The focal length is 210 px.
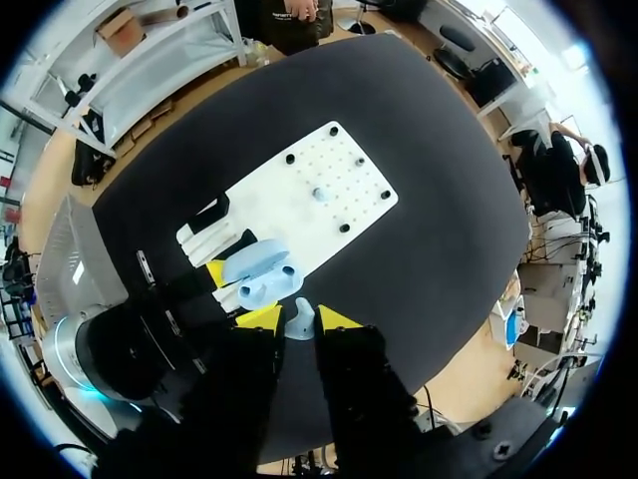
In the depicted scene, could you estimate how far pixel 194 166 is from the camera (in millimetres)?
280

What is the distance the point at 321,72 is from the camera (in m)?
0.310

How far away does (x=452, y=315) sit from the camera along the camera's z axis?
11.54 inches

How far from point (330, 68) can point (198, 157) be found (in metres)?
0.292

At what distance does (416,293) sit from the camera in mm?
290

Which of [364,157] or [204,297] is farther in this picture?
[364,157]

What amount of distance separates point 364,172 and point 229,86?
11.22 inches

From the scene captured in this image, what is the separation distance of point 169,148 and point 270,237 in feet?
0.770

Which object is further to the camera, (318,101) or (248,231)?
(318,101)

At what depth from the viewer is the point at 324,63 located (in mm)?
313

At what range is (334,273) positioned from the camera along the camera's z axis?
282 millimetres

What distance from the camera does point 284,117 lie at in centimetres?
29.6

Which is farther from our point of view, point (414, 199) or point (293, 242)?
point (414, 199)

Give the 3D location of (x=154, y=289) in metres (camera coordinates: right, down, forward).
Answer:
(-0.121, 0.045, 0.130)

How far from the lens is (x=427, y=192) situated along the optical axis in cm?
30.4

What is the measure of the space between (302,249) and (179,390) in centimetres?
34.1

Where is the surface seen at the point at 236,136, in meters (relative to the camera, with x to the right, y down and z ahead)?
(-0.108, -0.149, 0.288)

